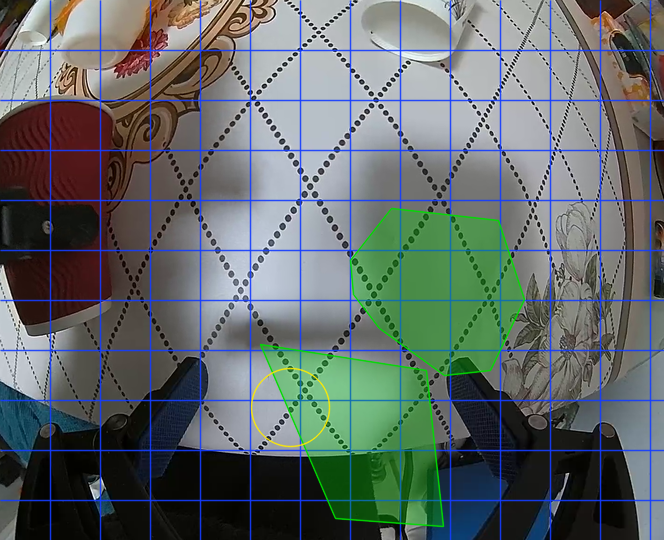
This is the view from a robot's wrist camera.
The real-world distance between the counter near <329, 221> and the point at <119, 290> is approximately 16.2 cm.
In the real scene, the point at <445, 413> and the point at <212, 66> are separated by 31.6 cm, point to point.
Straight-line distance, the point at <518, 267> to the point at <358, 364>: 13.7 cm.
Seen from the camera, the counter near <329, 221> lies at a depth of 17.5 cm.
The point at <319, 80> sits 17.1 cm from the camera.
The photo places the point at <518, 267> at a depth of 18.2 cm.
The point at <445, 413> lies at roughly 18.3 cm from the camera.
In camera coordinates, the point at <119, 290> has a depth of 17.1 cm.
